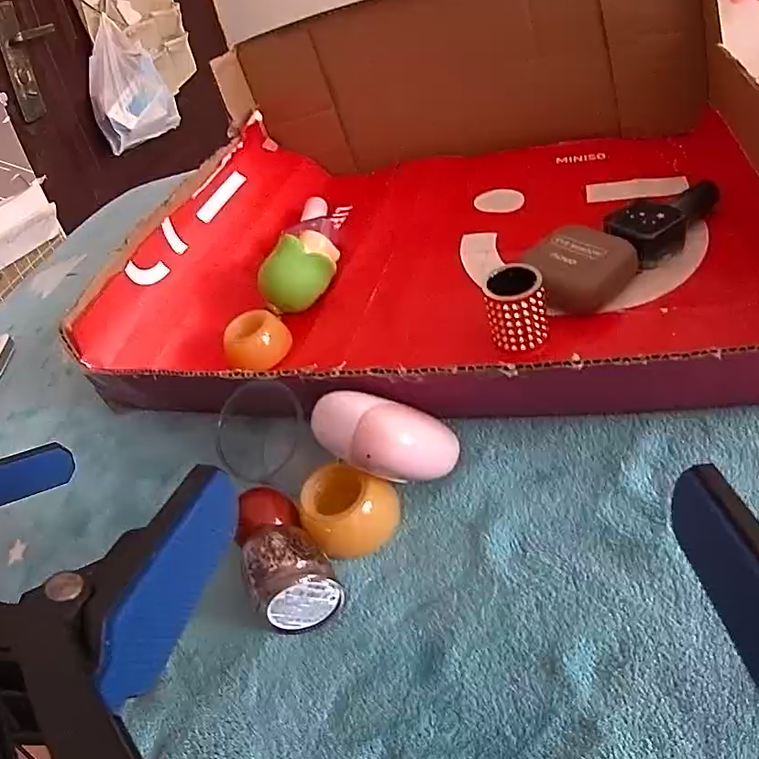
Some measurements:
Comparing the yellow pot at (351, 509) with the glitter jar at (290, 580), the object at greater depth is the yellow pot.
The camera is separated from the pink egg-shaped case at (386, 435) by 17 centimeters.
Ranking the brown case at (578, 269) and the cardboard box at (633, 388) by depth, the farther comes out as the brown case.
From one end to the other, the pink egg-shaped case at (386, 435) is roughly 5 centimeters.
